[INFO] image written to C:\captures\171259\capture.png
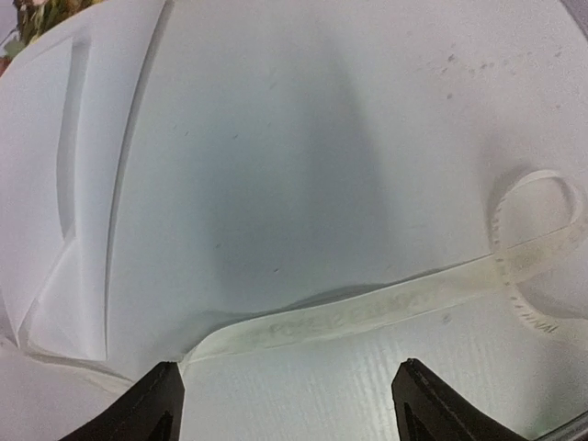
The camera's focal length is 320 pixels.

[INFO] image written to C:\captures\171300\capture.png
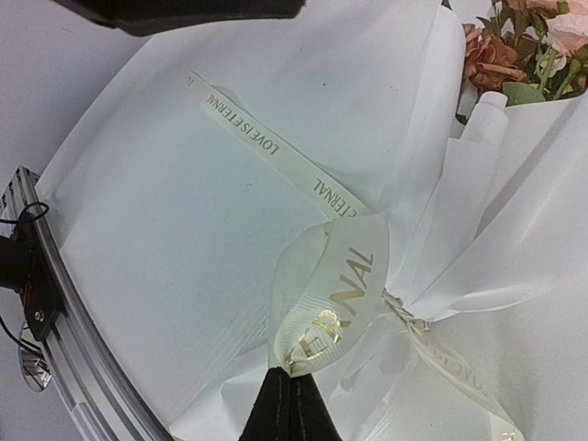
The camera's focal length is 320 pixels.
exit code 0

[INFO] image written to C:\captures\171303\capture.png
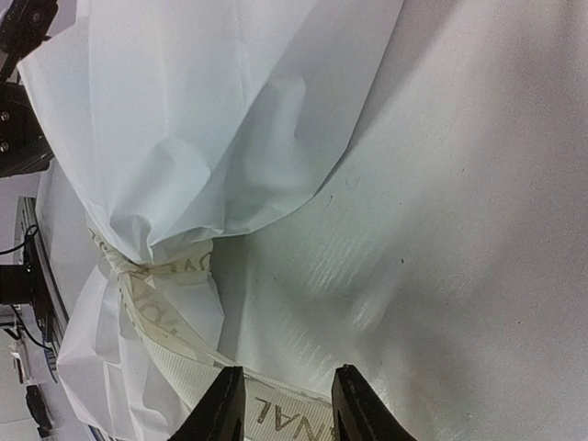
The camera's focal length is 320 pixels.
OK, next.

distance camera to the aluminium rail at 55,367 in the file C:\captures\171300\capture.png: 10 inches
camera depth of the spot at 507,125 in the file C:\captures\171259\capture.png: 7 inches
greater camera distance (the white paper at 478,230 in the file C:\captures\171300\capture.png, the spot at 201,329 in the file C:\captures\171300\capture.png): the spot at 201,329 in the file C:\captures\171300\capture.png
